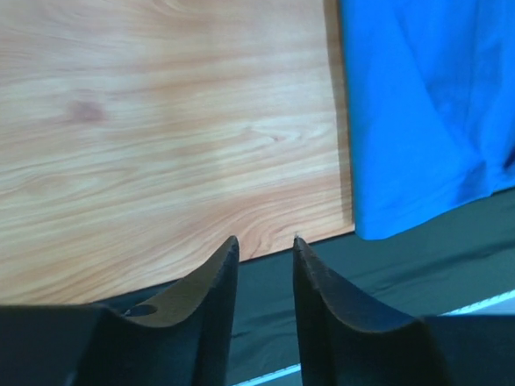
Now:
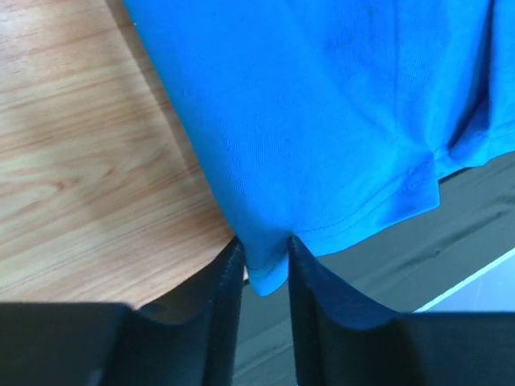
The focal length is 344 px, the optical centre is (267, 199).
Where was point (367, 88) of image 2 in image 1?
[448, 114]
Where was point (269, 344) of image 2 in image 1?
hidden
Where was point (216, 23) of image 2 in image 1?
[375, 66]
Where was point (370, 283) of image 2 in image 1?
[430, 265]
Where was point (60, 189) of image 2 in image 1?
[275, 141]
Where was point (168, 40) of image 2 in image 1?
[351, 72]
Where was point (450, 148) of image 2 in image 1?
[505, 167]
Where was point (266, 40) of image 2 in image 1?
[397, 78]
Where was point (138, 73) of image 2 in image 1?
[330, 86]
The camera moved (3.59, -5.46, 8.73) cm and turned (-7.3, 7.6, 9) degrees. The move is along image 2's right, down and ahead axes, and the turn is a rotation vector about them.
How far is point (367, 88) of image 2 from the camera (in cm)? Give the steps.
In image 1: (448, 114)
Lens distortion: small
Without the rotation = (448, 114) rotated by (7.3, -7.6, -9) degrees = (382, 48)
Shift in y = 48 - 88 = -40 px
Pixels from centre = 48 - 199 = -151 px
Depth = (focal length * move down - pixels from centre * move ahead) / shift = (344 * (-5.46) - (-151) * 8.73) / (-40) = (-1878.24 - (-1318.23)) / (-40) = -560.01 / (-40) = 14.0 cm
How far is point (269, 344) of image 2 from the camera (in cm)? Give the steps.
In image 1: hidden, so can't triangulate
Estimated depth: about 19.8 cm
